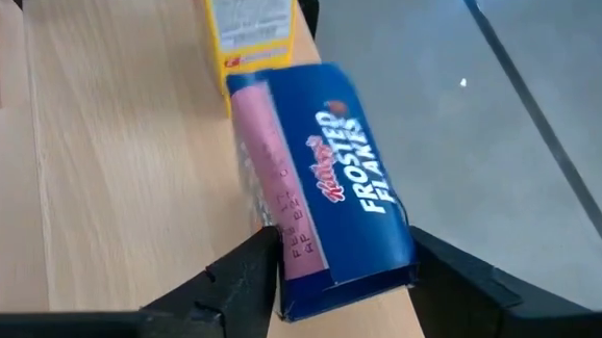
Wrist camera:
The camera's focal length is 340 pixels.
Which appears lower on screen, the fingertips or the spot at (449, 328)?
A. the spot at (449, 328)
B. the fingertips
A
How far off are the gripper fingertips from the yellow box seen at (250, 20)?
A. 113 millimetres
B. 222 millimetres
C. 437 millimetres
A
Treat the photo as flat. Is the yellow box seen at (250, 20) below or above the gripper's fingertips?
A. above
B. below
A
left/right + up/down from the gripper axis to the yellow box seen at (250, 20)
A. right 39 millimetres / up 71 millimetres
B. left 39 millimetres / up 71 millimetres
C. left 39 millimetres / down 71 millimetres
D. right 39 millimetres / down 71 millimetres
B
